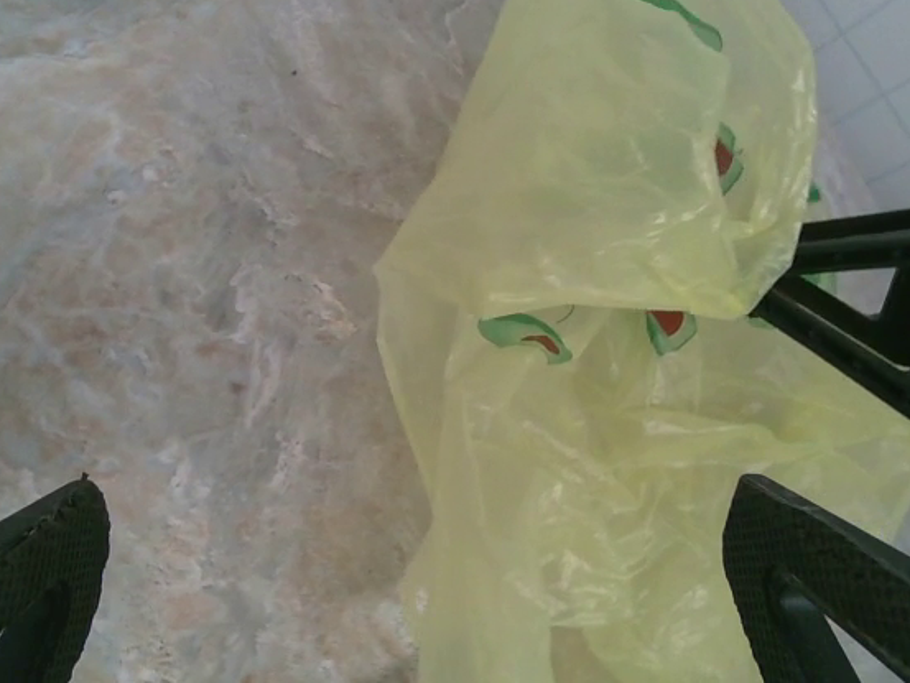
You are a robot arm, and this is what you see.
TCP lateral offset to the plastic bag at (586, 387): 8 centimeters right
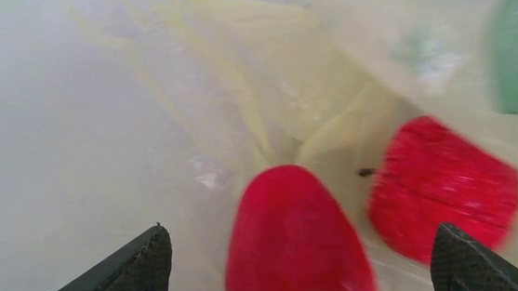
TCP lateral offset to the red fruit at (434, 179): 5 centimeters right
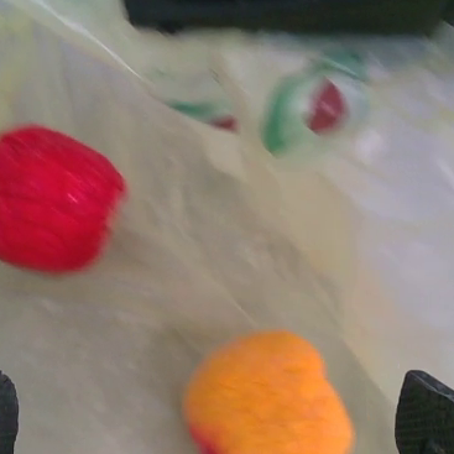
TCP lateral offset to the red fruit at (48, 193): 6 centimeters left
